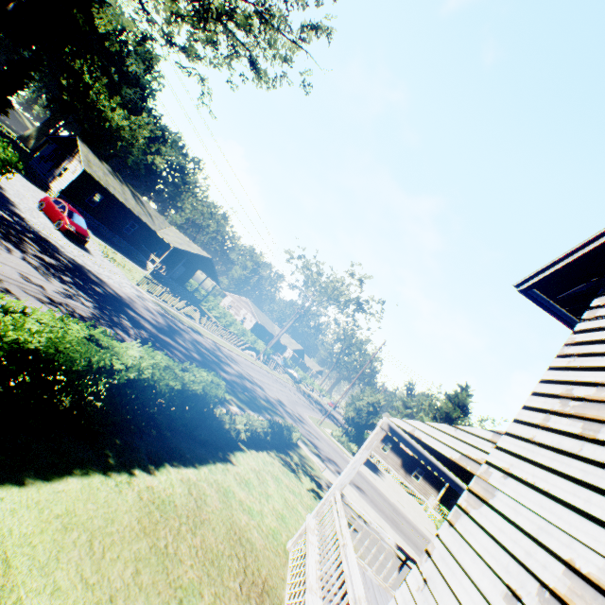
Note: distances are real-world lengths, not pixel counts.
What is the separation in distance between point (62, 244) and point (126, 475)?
17.7 meters

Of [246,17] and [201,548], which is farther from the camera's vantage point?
[246,17]

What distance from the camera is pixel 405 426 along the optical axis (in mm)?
7301

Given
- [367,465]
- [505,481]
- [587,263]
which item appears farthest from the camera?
[367,465]

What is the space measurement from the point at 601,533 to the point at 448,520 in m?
1.89

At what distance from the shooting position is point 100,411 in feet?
20.8

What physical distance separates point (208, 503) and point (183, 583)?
2341 millimetres

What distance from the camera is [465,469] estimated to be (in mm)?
4547

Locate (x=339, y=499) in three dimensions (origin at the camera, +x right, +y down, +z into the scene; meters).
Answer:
(0.97, 5.10, 7.83)

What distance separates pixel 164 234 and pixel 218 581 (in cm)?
3936

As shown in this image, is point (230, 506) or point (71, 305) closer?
point (230, 506)

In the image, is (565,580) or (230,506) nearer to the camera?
(565,580)

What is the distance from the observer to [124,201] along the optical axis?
111 feet

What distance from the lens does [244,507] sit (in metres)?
8.40

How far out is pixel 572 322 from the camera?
560 centimetres

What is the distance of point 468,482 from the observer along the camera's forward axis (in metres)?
6.70

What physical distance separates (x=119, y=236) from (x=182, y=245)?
281 inches

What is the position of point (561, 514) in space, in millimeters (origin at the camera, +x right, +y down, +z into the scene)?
(2432, 1996, 2846)

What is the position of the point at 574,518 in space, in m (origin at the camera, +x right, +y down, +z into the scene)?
(2.45, 1.95, 2.73)

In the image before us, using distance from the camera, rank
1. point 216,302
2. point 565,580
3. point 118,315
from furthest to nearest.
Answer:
point 216,302
point 118,315
point 565,580

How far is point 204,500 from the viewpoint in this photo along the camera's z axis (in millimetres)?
7355

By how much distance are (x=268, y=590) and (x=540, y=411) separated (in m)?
6.47

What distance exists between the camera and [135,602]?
4.26 meters
